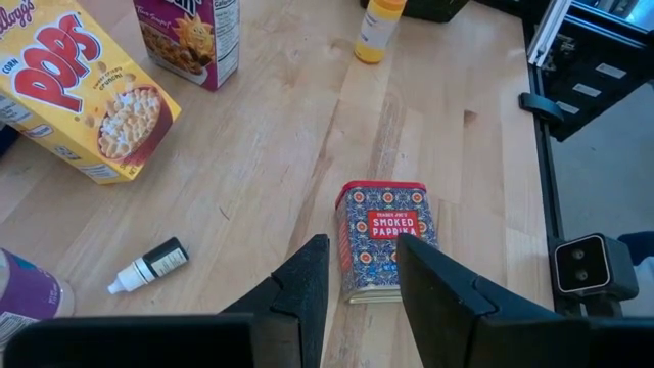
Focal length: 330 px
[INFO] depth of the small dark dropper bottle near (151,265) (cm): 21
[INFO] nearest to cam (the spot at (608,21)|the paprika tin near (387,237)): paprika tin near (387,237)
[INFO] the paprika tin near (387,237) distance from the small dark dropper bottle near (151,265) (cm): 16
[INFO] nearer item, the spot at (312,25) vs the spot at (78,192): spot at (78,192)
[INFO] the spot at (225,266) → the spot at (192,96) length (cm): 16
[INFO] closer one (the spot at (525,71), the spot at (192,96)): spot at (192,96)
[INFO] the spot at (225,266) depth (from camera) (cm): 24
